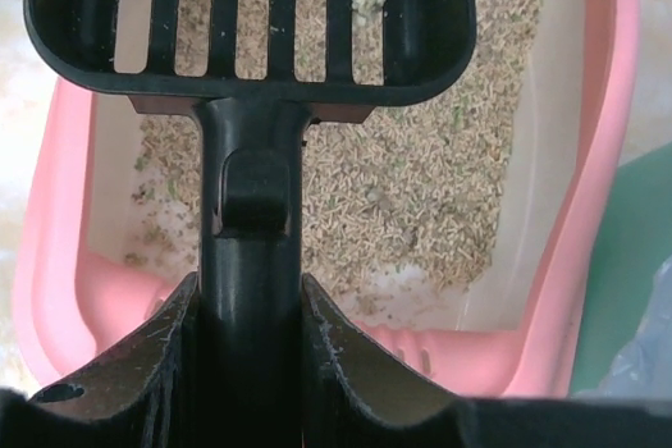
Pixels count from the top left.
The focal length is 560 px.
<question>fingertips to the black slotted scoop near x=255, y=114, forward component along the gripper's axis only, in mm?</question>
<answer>7 millimeters</answer>
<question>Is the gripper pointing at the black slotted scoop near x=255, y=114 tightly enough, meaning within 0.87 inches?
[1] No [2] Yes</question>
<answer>[1]</answer>
